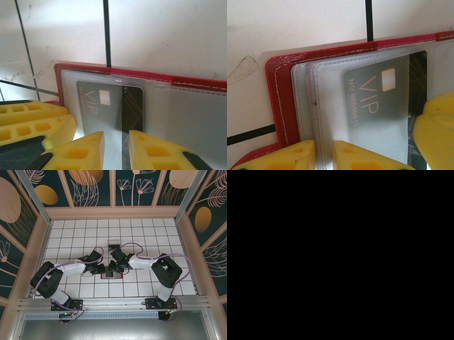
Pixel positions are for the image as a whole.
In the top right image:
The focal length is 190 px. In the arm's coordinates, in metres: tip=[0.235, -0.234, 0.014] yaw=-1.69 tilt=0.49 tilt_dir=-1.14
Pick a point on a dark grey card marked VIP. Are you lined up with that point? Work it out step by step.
Dark grey card marked VIP: at (378, 103)
Going straight down, the gripper lands at: (322, 149)
Offset right in the picture ~ 0.032 m
Offset up in the picture ~ 0.020 m
Picture right, in the arm's axes = (cos(yaw), sin(yaw)) = (cos(-1.69), sin(-1.69)) = (-0.119, -0.993)
Picture up, in the arm's axes = (-sin(yaw), cos(yaw)) = (0.993, -0.119)
Move = offset right * picture right + offset up * picture up = 0.032 * (-0.119, -0.993) + 0.020 * (0.993, -0.119) = (0.016, -0.034) m
New position = tip + move = (0.235, -0.234) + (0.016, -0.034) = (0.251, -0.268) m
Distance to move = sqrt(0.016**2 + (-0.034)**2) = 0.038 m
Lined up (within 0.02 m)? 0.038 >= 0.02, so no
